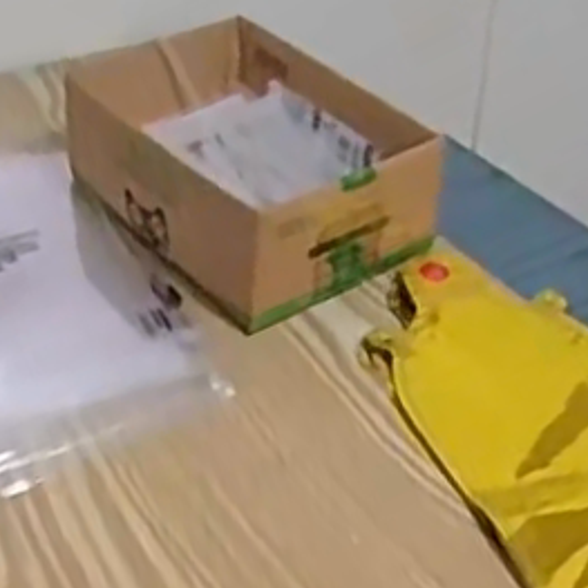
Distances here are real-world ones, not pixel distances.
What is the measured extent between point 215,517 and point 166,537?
0.071 ft

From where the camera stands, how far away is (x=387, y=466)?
551 mm

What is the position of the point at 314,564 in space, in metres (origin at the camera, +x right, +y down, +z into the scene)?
(0.008, 0.104, 0.508)

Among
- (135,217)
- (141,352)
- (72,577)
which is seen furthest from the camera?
(135,217)

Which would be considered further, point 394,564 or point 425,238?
point 425,238

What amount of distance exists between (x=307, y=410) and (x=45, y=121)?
30.0 centimetres

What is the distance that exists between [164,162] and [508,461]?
0.223m

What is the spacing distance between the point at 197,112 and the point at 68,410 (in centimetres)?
22.3

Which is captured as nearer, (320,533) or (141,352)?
(320,533)

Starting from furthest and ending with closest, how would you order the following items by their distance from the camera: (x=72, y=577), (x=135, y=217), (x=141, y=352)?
1. (x=135, y=217)
2. (x=141, y=352)
3. (x=72, y=577)

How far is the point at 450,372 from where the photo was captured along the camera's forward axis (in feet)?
1.960

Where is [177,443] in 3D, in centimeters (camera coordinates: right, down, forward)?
(-5.0, 6.4, 55.7)

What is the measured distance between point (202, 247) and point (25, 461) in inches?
5.50

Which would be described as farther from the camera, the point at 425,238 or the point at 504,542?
the point at 425,238

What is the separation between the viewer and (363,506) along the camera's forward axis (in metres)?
0.533

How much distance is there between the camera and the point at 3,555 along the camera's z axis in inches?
19.90

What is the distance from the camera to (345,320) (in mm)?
628

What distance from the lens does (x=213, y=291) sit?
0.629 m

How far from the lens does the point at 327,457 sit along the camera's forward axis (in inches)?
21.86

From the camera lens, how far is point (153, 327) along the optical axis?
62.4 centimetres

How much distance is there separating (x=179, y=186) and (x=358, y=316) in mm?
109

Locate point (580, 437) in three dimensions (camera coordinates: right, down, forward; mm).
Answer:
(123, 61, 560)

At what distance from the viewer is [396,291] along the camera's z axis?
0.637 m
